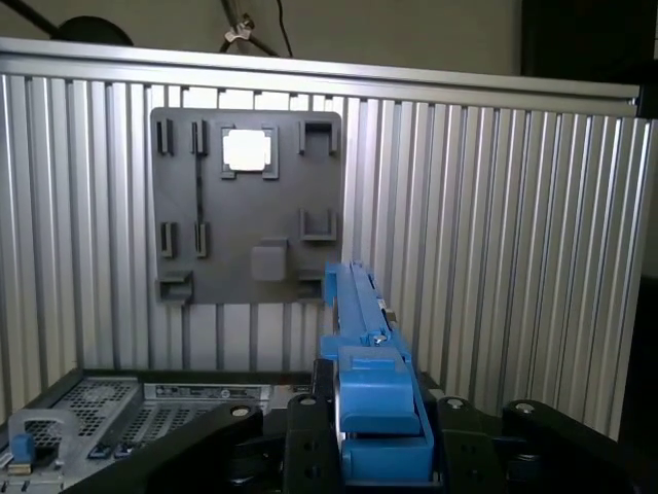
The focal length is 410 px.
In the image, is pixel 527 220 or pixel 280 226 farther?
pixel 527 220

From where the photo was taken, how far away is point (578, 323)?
0.531 m

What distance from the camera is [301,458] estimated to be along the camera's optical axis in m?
0.087

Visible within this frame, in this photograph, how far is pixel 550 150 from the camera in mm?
494

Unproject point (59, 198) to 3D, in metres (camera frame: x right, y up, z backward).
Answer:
(-0.296, 0.060, -0.443)

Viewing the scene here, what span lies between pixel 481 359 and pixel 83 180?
1.699ft

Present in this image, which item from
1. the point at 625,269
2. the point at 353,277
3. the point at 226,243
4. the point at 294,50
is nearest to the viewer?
the point at 353,277

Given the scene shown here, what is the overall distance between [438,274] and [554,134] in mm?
222

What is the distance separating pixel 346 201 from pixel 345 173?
0.032 m

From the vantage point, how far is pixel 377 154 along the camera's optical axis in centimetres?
47.1

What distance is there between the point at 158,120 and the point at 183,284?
0.174 meters

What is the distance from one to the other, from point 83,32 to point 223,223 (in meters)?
1.081

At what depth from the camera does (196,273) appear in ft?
1.509

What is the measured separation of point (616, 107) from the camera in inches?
19.49

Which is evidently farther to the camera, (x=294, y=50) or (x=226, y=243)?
(x=294, y=50)

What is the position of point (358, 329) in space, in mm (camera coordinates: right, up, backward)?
(11, -28, -150)

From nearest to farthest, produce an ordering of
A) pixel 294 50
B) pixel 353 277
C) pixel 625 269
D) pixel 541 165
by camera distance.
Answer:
1. pixel 353 277
2. pixel 541 165
3. pixel 625 269
4. pixel 294 50

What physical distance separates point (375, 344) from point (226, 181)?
0.356 meters

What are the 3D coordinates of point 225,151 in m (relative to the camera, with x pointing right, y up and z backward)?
(-0.110, 0.108, -0.436)

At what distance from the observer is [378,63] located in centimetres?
124.9

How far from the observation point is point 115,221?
451mm

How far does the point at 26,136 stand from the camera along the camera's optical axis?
433 mm
